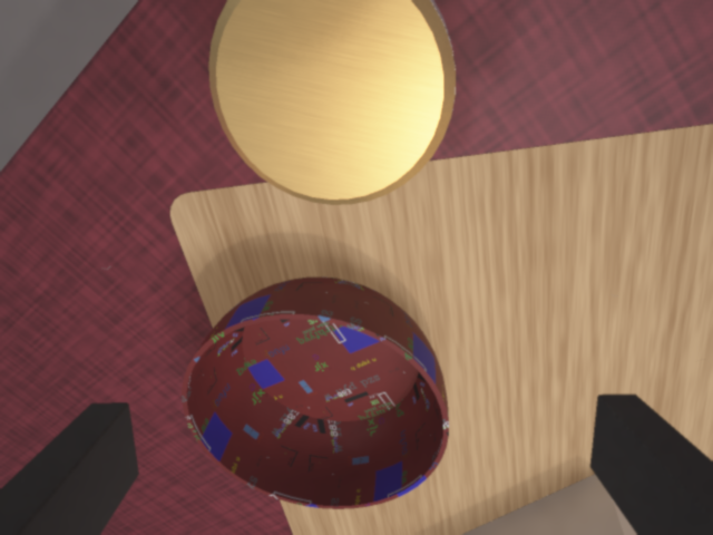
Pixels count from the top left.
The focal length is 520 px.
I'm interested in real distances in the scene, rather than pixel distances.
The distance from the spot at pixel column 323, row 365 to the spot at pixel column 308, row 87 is 153 millimetres.
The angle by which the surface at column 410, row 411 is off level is 63 deg.
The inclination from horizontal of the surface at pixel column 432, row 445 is 88 deg.
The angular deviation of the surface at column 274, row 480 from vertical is 1 deg.
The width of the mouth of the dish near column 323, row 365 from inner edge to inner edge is 118 millimetres.
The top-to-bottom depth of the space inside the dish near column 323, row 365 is 46 millimetres.
